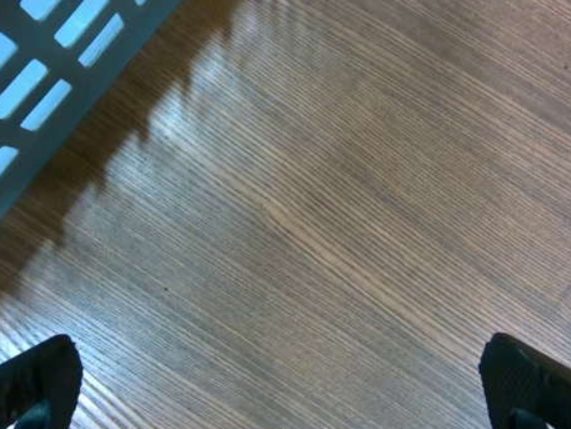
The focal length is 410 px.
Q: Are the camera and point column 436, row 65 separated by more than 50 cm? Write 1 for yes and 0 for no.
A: 0
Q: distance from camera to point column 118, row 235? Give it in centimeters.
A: I'd estimate 22.2 cm.
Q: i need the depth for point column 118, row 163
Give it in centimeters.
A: Roughly 22.5 cm from the viewpoint.
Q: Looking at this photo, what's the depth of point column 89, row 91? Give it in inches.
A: 8.1 in or so.
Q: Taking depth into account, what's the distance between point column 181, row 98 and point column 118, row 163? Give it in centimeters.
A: Best guess: 5.1 cm.
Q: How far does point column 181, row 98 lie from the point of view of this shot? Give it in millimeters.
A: 228 mm from the camera.
